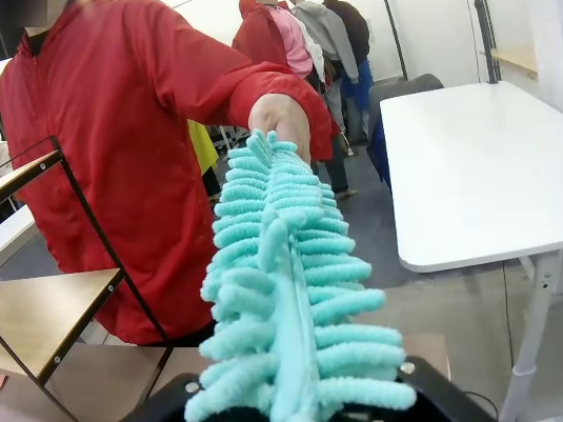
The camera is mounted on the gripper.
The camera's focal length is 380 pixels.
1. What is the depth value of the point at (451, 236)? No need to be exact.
59 cm.
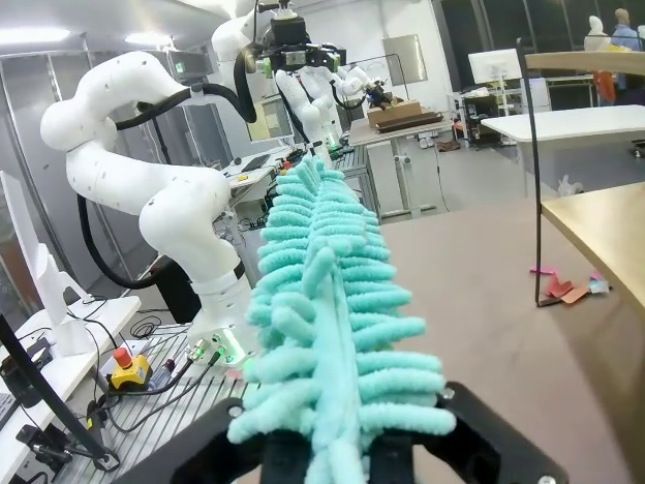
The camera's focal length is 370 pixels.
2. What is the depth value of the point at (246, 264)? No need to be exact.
232 cm.
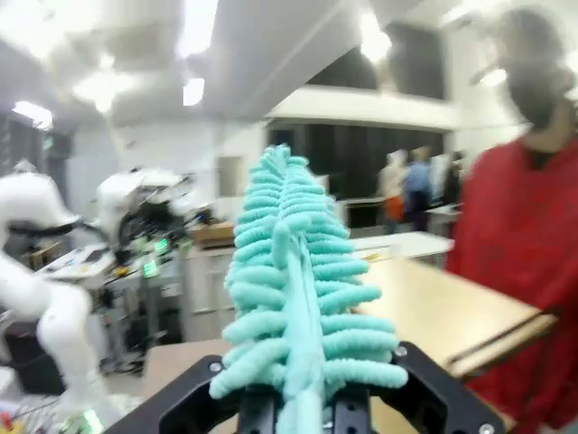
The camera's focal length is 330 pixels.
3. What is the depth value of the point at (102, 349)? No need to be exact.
204 cm.
